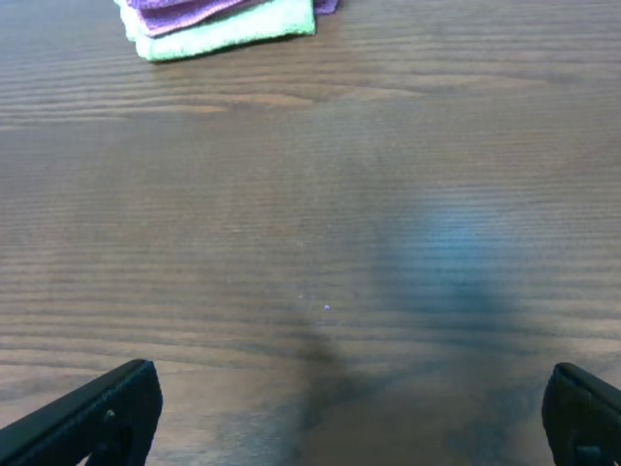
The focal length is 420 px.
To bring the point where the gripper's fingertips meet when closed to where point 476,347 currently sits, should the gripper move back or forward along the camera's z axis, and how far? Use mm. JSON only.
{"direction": "forward", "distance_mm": 89}

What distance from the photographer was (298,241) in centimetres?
23.0

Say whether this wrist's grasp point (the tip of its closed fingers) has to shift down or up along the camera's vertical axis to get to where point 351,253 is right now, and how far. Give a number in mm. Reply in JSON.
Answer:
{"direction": "up", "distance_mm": 23}

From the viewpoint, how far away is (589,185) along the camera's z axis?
21.9 centimetres

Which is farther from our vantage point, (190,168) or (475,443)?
(190,168)

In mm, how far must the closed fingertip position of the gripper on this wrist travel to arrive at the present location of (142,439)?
45

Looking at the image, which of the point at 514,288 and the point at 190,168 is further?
the point at 190,168

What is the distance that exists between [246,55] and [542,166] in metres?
0.23

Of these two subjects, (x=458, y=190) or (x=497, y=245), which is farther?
(x=458, y=190)

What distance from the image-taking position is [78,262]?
24.8cm

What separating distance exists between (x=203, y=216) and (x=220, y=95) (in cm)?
10.8

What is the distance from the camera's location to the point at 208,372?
200 millimetres

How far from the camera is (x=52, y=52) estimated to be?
14.85 inches

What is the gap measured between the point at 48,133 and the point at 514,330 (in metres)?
0.33

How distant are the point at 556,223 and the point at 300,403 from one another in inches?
6.20

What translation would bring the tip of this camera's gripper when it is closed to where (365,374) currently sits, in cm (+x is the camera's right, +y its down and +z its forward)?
(1.7, 2.9, 9.1)

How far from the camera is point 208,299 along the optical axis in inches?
8.67

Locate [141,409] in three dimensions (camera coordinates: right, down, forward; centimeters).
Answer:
(-3.6, 3.8, 9.3)

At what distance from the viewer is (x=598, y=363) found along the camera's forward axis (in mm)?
170

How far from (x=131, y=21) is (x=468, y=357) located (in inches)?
13.29

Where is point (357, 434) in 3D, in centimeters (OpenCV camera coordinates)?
(2.0, 8.4, 17.4)

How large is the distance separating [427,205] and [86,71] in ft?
0.97

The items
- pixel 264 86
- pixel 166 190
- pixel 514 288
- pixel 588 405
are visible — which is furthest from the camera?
pixel 264 86

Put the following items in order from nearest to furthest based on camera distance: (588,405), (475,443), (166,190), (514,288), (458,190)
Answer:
(588,405), (475,443), (514,288), (458,190), (166,190)

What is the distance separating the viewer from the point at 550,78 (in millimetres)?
269

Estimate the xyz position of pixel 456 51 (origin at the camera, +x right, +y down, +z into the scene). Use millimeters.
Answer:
(107, -133, 299)

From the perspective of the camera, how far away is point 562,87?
0.26 meters
